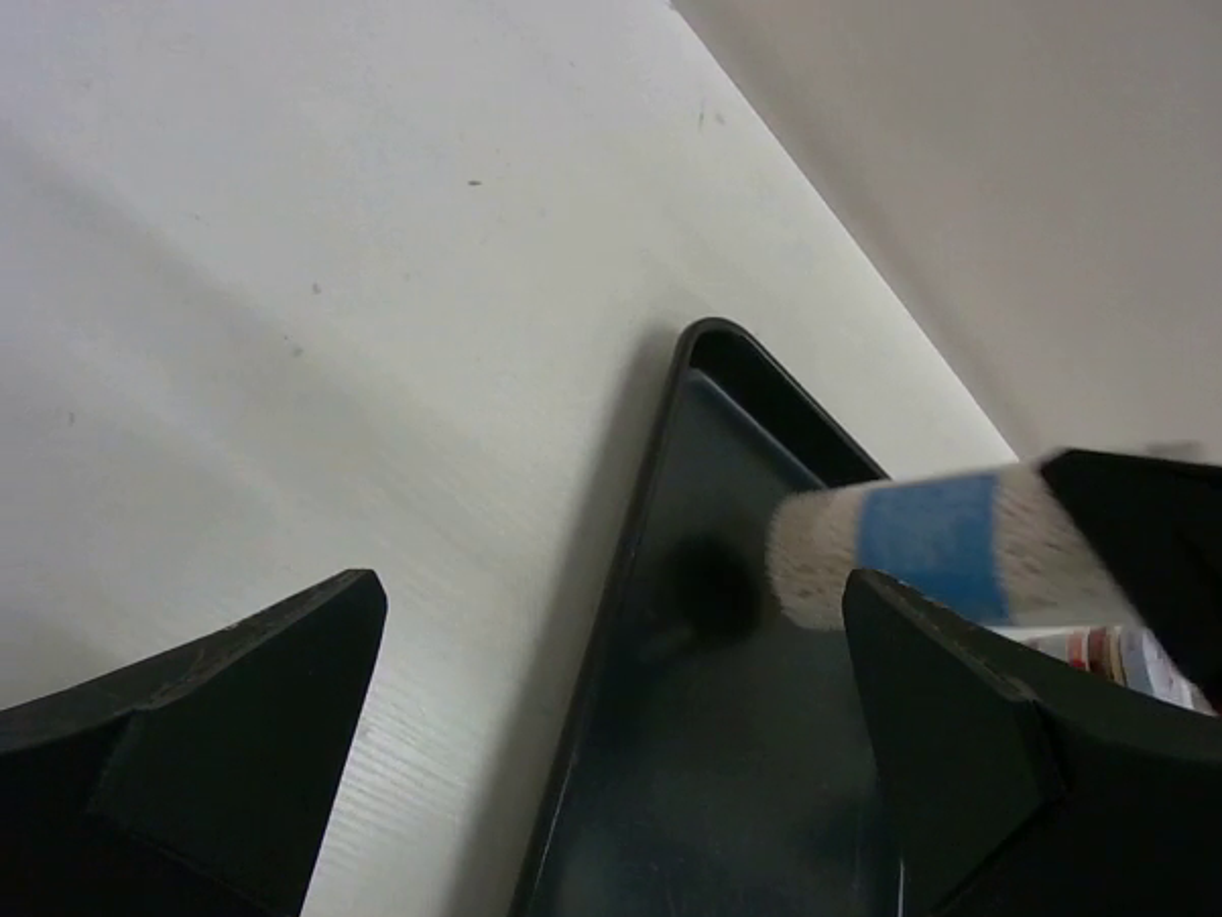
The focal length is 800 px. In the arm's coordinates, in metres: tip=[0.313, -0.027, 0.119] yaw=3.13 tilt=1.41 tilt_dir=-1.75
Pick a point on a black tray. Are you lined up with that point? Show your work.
Black tray: pixel (712, 838)
Spot straight below the gripper: (348, 683)
Error right in the image ≈ 0.149 m
Error up in the image ≈ -0.034 m
Image right, in the arm's axes = (cos(yaw), sin(yaw)) = (cos(3.13), sin(3.13)) = (-1.000, 0.012)
Image up, in the arm's axes = (-sin(yaw), cos(yaw)) = (-0.012, -1.000)
Move = error right * image right + error up * image up = 0.149 * (-1.000, 0.012) + (-0.034) * (-0.012, -1.000) = (-0.149, 0.036) m
New position = tip + move = (0.313, -0.027) + (-0.149, 0.036) = (0.164, 0.009) m
Length of the move = sqrt((-0.149)^2 + 0.036^2) = 0.153 m
Lined up (within 0.02 m)? 0.153 >= 0.02, so no
